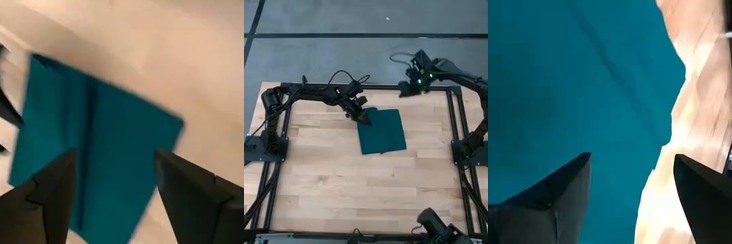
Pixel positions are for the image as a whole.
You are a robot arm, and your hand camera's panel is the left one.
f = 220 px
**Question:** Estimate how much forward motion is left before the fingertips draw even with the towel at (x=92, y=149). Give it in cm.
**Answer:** 17

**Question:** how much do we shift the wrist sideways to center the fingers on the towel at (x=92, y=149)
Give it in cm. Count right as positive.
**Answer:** -2

